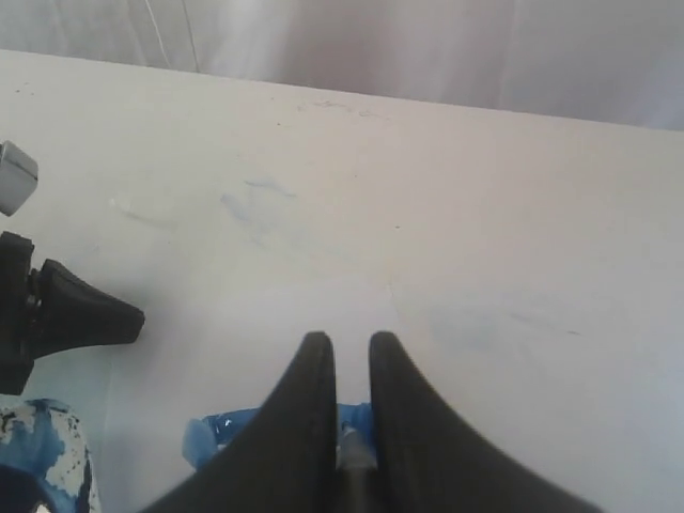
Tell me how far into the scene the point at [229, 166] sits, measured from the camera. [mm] Around 530 mm
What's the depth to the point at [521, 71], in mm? Around 627 mm
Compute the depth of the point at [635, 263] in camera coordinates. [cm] Around 43.4 cm
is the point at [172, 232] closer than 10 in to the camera No
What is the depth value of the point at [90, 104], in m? Around 0.612 m
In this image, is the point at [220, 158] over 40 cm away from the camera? Yes
